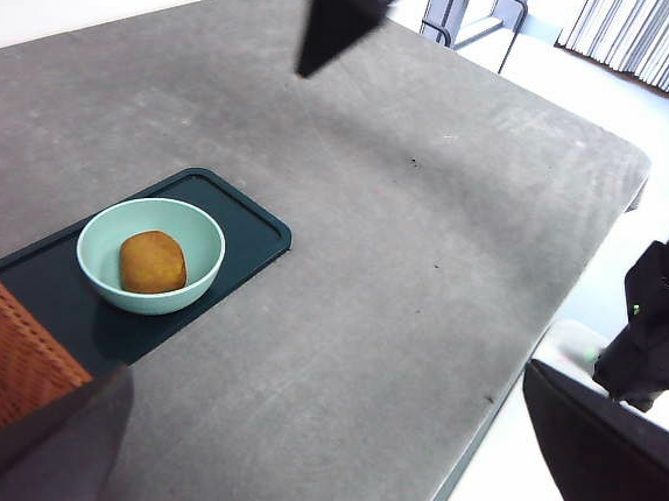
I'd like to know how much farther pixel x=501, y=178 is than the fruit at x=152, y=262 from where the camera is. Measure in centimeters.
Answer: Around 28.1 centimetres
farther from camera: pixel x=574, y=173 than pixel x=55, y=466?
Answer: Yes
Along the viewing direction, how far away is pixel x=311, y=320 in centimeters?
Answer: Around 50.9 centimetres
Find the real distance, not the image one, between pixel x=501, y=178 and the fruit at x=152, y=262. Measure in centimeters.
Answer: Around 49.5 centimetres
Estimate the camera's range to pixel x=51, y=371. Measure in centimeters.
Answer: Around 36.3 centimetres
Depth of pixel x=593, y=220 from the viewer in centimeters?
Answer: Around 71.3 centimetres
Check whether the distance from the camera to pixel x=30, y=463 exceeds 4 centimetres.
Answer: Yes
